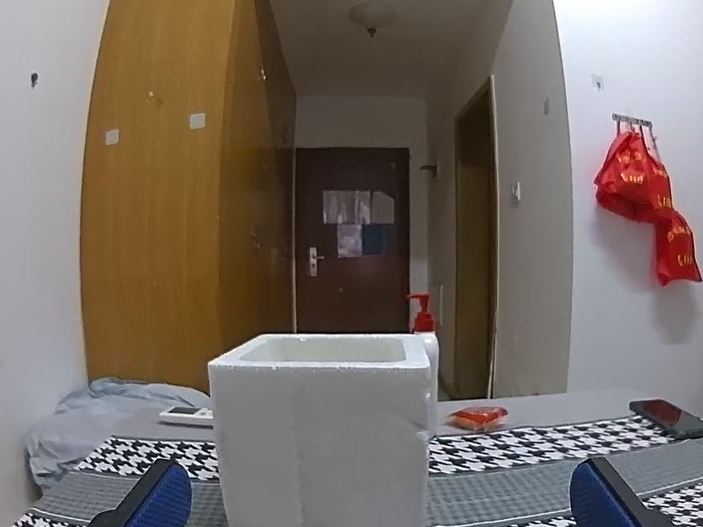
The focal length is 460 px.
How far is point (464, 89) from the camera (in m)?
2.764
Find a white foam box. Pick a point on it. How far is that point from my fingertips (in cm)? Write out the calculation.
Where the fingertips would meet: at (378, 447), depth ≈ 13.1 cm
White foam box: at (320, 419), depth ≈ 35.0 cm
Forward = object depth - fingertip depth = 35.0 - 13.1 = 21.9 cm
Right of the fingertips ≈ -4.6 cm
Down from the fingertips ≈ 3.7 cm
Total distance = √(forward² + right² + down²) = √(21.9² + (-4.6)² + 3.7²) = 22.7 cm
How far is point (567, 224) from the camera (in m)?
1.569
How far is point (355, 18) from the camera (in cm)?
238.8
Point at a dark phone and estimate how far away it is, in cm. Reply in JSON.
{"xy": [672, 419], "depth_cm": 60.1}
